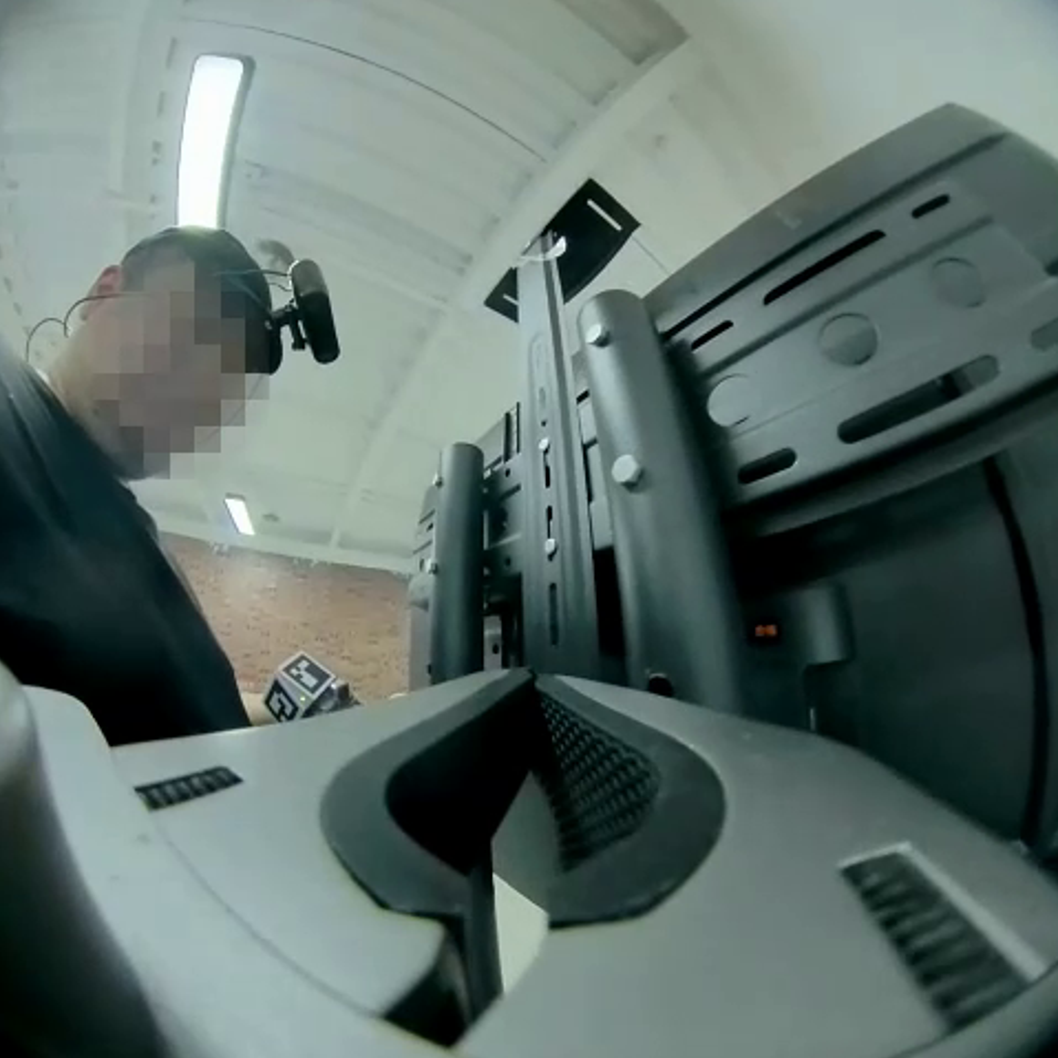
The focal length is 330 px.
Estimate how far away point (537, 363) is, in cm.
31.5
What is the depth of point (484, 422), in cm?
248.7
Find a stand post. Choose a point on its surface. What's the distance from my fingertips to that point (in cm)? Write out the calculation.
Where the fingertips would meet: pixel (516, 665), depth ≈ 10.7 cm
Stand post: pixel (641, 500), depth ≈ 14.1 cm
Forward = object depth - fingertip depth = 14.1 - 10.7 = 3.4 cm
Right of the fingertips ≈ 5.3 cm
Down from the fingertips ≈ -5.7 cm
Distance = sqrt(forward^2 + right^2 + down^2) = sqrt(3.4^2 + 5.3^2 + (-5.7)^2) = 8.5 cm
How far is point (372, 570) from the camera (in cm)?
429.1
